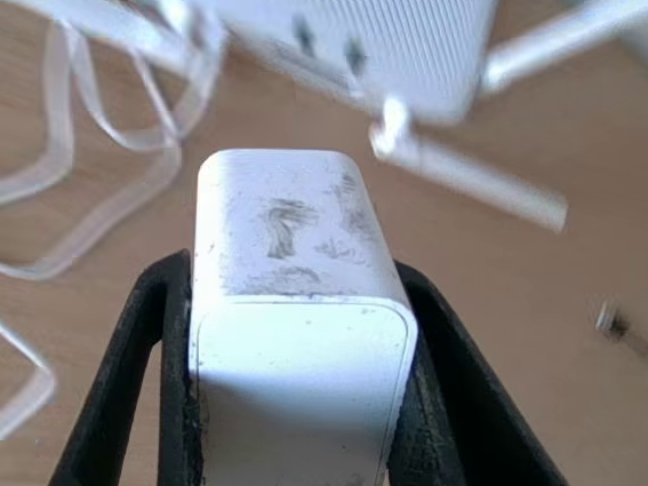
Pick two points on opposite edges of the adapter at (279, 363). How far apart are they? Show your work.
Physical size ≈ 2.9 cm
Endpoints: (189, 363), (413, 363)
Apparent size = 413 - 189 = 224 px
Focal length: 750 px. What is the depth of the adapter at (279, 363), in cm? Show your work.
Distance from the camera = focal length · physical size / apparent size = 750 · 2.9 / 224 = 9.7 cm
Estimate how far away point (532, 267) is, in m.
0.49
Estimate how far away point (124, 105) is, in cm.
31.6
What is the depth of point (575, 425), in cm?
55.6
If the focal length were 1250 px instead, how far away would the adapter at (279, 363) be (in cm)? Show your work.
Distance from the camera = focal length · physical size / apparent size = 1250 · 2.9 / 224 = 16.2 cm
